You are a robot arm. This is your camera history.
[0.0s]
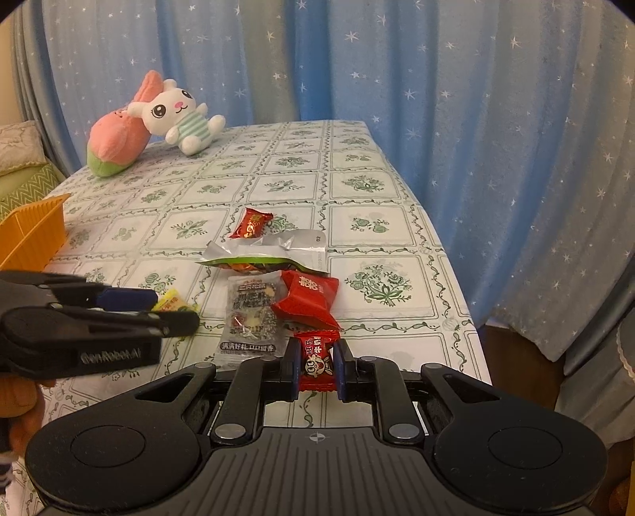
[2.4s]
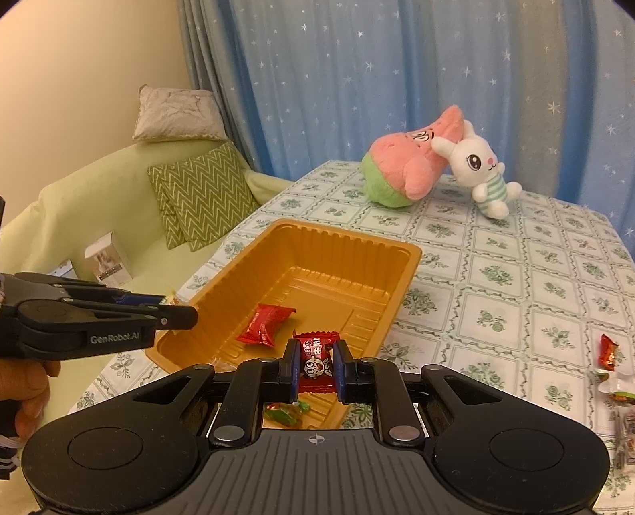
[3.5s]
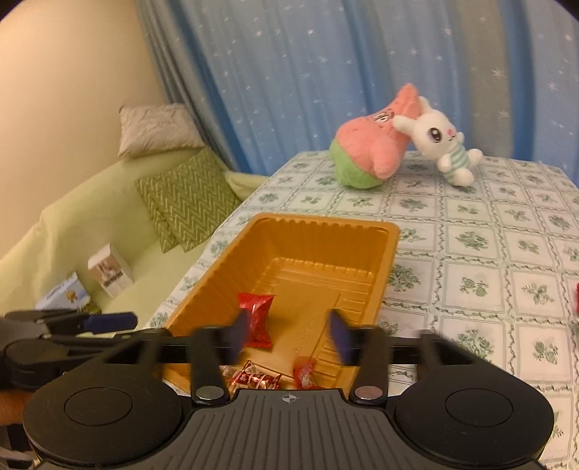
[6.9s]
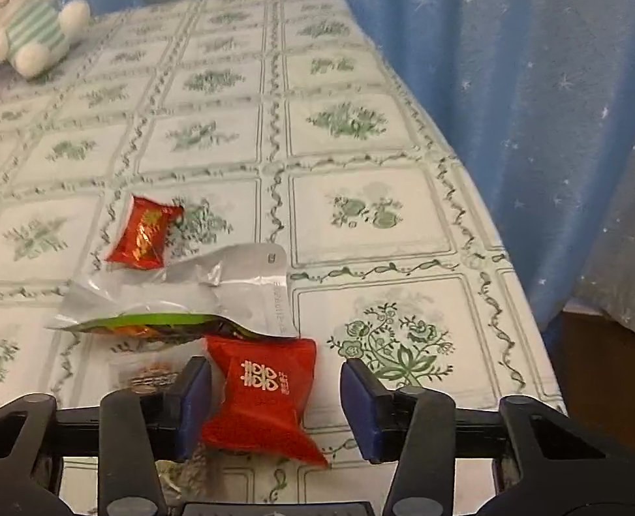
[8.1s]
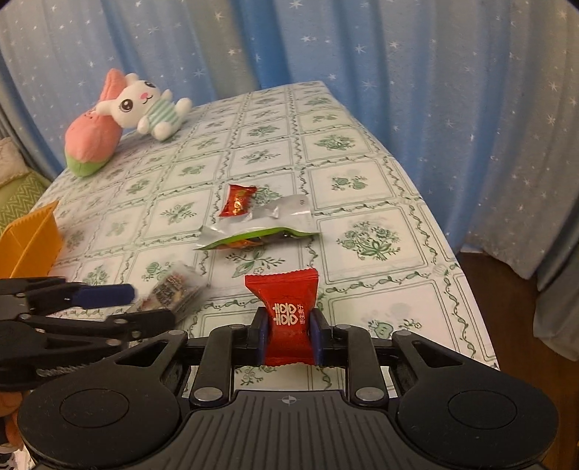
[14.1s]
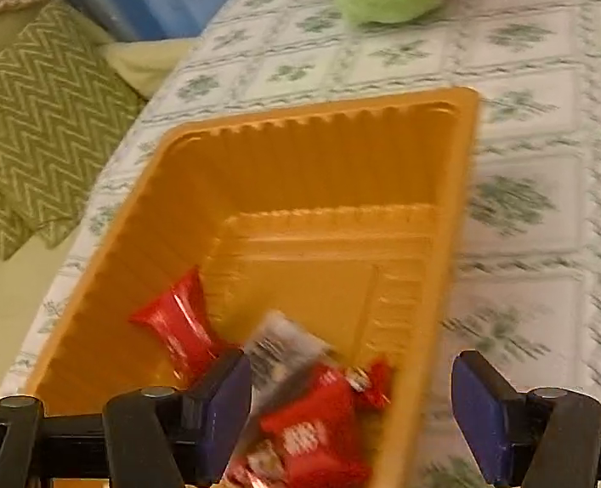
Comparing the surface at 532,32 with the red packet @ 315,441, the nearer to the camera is the red packet @ 315,441.
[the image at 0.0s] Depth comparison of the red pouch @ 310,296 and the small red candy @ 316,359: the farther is the red pouch.
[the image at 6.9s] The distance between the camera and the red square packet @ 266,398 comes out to 16.7 cm.
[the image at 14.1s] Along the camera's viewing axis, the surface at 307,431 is 27.0 cm out.
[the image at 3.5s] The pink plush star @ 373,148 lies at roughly 43.7 cm from the camera.
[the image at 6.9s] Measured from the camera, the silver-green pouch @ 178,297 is 20.7 cm away.
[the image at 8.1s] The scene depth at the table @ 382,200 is 26.6 cm.
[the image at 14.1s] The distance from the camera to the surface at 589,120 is 36.0 cm.
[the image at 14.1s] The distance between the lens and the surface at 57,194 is 117.3 cm.
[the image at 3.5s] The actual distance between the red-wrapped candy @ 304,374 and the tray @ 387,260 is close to 14.5 cm.
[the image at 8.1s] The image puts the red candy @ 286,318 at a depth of 13.5 cm.
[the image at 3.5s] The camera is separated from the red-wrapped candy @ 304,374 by 23.8 cm.
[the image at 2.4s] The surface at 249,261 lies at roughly 38.6 cm from the camera.
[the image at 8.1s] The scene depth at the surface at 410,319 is 17.5 cm.
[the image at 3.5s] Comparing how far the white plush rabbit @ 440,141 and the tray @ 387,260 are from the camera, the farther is the white plush rabbit.
